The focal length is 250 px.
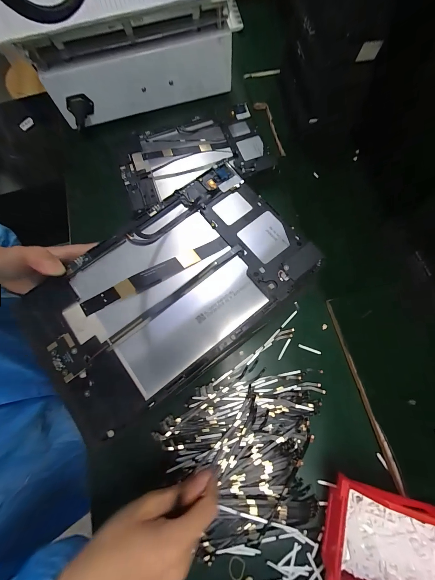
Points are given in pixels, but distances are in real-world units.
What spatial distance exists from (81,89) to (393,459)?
692 millimetres

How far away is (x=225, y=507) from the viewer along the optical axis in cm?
28.1

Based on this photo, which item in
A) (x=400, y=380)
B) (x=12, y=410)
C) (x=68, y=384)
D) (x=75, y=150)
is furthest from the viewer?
(x=75, y=150)

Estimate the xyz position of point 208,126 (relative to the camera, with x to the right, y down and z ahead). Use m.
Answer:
(-0.016, -0.281, 0.421)

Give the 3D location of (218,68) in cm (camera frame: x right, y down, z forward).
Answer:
(0.1, -38.3, 42.4)

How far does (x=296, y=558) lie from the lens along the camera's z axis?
27.0 centimetres

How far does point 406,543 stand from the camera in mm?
264

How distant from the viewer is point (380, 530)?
265 millimetres

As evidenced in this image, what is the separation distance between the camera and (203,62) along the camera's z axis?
410 millimetres

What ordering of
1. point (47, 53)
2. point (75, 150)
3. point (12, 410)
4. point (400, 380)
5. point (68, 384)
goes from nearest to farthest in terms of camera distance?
point (68, 384), point (12, 410), point (400, 380), point (47, 53), point (75, 150)

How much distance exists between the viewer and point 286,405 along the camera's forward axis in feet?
1.02

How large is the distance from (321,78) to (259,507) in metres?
0.55

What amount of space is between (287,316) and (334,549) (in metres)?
0.25

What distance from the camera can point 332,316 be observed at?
0.34m

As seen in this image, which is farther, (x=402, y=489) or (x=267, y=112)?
(x=267, y=112)

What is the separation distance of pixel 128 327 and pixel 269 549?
29.5 centimetres

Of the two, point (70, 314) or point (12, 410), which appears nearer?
point (70, 314)

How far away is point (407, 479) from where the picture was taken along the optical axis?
0.911 ft

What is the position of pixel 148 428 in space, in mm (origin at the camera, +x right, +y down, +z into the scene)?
(-87, 172, 305)

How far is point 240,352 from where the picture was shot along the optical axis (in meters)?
0.33

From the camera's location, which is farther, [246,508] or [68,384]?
[246,508]

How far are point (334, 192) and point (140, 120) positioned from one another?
15.13 inches

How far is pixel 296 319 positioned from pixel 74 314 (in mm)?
270
